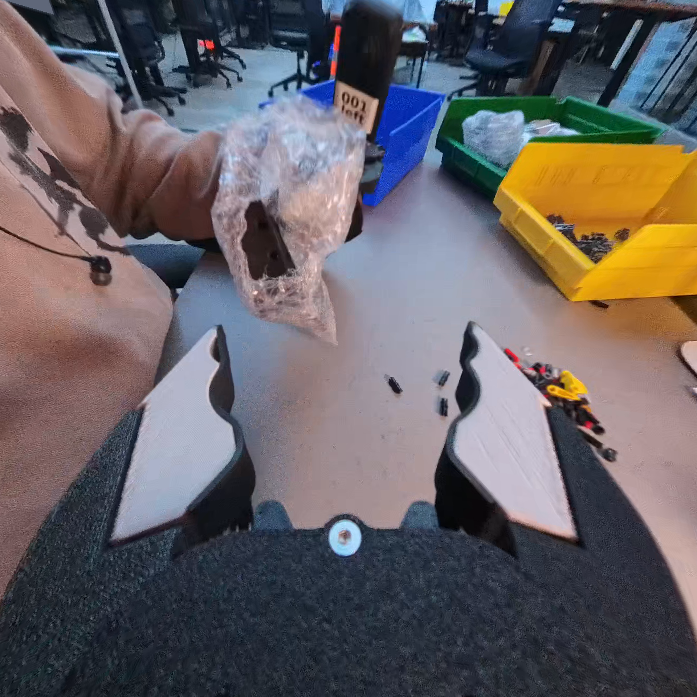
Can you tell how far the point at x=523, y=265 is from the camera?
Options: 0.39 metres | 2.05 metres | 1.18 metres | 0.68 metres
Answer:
0.39 metres
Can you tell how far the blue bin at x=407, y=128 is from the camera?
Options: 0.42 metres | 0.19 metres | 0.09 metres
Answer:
0.42 metres
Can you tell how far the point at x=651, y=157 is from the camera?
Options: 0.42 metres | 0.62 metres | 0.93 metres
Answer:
0.42 metres
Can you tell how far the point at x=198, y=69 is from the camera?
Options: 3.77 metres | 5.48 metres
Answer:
3.77 metres
